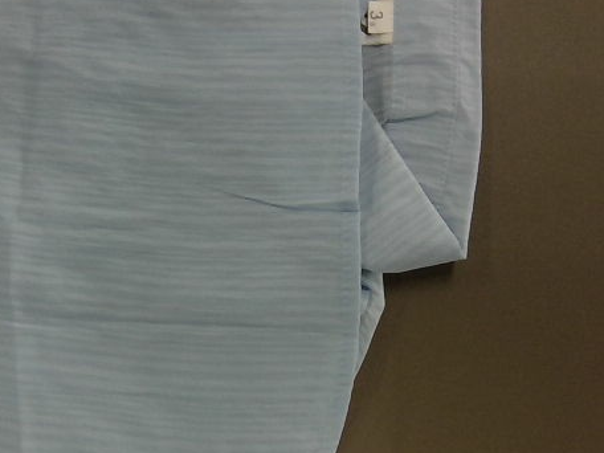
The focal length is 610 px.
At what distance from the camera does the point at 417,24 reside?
11.39 inches

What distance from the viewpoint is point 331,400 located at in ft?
0.895

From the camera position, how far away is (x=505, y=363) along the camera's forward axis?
0.278 meters

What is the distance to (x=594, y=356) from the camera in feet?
0.915

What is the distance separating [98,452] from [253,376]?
77 mm

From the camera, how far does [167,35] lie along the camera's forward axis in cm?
28.8

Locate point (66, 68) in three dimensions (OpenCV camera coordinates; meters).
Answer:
(-0.111, -0.075, 0.285)

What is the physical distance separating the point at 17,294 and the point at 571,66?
276mm

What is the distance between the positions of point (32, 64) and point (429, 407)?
0.797 ft

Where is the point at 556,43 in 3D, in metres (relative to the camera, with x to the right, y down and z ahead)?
(0.118, -0.085, 0.292)

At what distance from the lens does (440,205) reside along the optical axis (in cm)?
28.3

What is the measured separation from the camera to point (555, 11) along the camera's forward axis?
294 mm

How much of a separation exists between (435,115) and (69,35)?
0.176m

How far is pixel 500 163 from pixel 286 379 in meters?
0.138

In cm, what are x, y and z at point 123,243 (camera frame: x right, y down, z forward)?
(-8.2, 0.8, 27.8)

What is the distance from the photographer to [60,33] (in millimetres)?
286

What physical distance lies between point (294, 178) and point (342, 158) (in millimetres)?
24

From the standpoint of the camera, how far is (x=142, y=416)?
27.0cm
